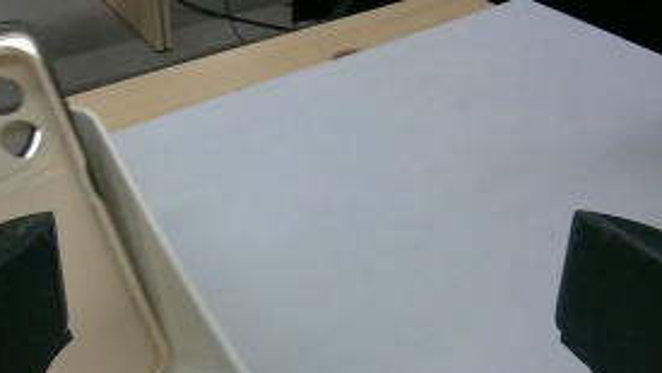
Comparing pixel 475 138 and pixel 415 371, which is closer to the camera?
pixel 415 371

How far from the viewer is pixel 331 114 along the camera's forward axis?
432 millimetres

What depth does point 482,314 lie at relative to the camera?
302 millimetres

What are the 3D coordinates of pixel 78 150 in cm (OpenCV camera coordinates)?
(-11.9, -1.7, 23.4)

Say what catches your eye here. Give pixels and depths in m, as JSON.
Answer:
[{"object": "cream phone case", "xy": [22, 198], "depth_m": 0.221}, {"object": "white bin", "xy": [172, 265], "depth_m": 0.183}]

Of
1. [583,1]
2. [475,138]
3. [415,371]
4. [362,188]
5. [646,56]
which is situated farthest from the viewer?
[583,1]

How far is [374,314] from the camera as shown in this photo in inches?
11.48

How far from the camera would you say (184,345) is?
0.715 feet

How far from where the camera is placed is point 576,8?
1177 millimetres

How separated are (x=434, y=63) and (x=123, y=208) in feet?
1.187

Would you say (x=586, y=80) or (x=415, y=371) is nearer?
(x=415, y=371)

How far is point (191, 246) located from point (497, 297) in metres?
0.182

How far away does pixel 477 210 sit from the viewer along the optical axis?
0.367 m

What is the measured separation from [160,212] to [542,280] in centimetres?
23.9

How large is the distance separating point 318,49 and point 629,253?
1.639ft

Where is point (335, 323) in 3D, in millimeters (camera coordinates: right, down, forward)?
(2, 74, 283)

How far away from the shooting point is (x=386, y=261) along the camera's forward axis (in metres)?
0.322

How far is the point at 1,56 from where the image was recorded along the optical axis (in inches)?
8.62
